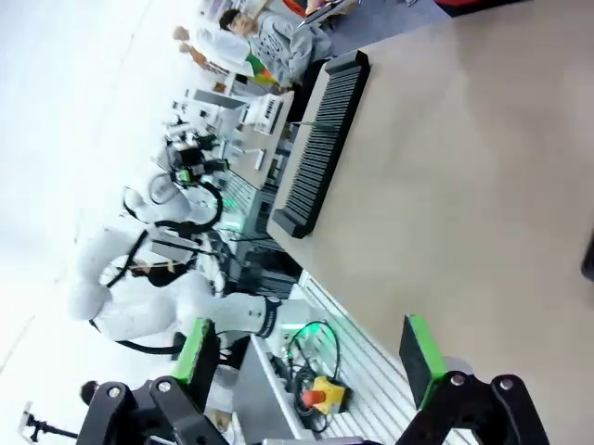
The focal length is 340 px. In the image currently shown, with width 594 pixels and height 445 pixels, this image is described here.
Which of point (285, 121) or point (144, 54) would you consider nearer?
point (285, 121)

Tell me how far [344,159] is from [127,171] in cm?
439.5

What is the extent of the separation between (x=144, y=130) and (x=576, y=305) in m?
4.834

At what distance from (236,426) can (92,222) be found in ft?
14.124

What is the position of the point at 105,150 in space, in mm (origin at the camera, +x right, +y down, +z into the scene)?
(-2722, -1130, 4066)

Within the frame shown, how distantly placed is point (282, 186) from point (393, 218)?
1.885 ft

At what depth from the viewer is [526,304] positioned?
0.965ft

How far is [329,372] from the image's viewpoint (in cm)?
84.5

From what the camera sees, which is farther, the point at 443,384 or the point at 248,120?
the point at 248,120

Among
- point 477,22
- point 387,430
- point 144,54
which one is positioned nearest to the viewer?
point 477,22

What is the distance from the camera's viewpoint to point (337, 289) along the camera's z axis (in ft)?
2.113

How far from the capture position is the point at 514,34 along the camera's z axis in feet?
1.169

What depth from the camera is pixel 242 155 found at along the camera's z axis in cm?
247.4

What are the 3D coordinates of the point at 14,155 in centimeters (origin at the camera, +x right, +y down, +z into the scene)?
(-419.0, -111.3, 352.5)

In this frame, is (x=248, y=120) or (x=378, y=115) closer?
(x=378, y=115)

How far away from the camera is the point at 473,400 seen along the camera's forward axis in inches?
3.24

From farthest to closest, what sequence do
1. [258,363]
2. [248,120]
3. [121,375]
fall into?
[121,375]
[248,120]
[258,363]

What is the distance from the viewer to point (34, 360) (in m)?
2.285

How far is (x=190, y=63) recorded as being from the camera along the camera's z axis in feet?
13.283

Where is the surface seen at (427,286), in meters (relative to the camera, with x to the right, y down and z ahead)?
(0.181, 0.079, 0.439)

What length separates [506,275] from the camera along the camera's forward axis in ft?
1.077

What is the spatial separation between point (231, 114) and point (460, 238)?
10.601 feet

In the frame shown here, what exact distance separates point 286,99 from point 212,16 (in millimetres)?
3108
